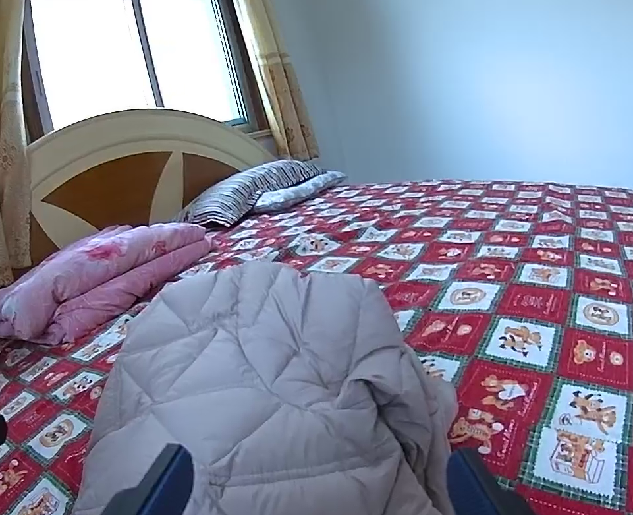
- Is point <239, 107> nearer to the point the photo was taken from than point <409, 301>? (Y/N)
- N
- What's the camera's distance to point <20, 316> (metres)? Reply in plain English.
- Point <20, 316> sits about 0.69 m away.
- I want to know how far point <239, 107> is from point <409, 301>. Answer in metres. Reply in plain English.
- Looks like 1.82 m.
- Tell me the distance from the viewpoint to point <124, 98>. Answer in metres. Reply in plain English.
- Point <124, 98> sits about 1.55 m away.
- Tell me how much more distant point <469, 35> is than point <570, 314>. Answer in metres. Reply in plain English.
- Around 1.49 m deeper.
